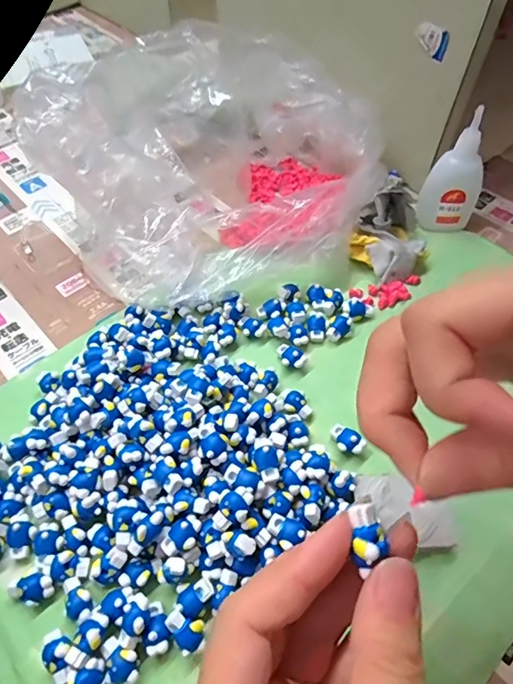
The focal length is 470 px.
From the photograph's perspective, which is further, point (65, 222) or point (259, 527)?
point (65, 222)

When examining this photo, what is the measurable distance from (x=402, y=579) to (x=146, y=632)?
0.138 m

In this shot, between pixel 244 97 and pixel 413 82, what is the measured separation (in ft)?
0.477

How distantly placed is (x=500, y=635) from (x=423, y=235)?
289 mm

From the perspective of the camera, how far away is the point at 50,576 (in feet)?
0.754

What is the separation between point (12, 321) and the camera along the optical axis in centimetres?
33.9

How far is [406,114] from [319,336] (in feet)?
0.713

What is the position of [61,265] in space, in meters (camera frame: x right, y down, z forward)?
(-0.158, -0.062, 0.376)

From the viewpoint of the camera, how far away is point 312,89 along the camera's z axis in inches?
15.20

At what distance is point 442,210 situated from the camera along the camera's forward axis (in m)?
0.384

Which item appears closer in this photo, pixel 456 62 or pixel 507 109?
pixel 456 62

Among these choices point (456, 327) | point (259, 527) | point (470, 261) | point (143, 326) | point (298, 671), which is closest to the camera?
point (456, 327)

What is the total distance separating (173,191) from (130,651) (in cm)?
33.9

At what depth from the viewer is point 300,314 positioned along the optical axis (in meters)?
0.330

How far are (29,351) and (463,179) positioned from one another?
350 millimetres

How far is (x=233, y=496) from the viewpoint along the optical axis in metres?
0.231

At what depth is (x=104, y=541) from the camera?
23.8 centimetres

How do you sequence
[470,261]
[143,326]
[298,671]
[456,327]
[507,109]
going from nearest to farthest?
[456,327] < [298,671] < [143,326] < [470,261] < [507,109]

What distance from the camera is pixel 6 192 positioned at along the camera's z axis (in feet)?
1.404

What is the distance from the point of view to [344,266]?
35.4 cm

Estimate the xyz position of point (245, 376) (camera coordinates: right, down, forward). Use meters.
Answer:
(-0.007, 0.023, 0.302)

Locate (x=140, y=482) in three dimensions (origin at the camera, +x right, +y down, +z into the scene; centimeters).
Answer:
(-6.2, 7.5, 24.7)
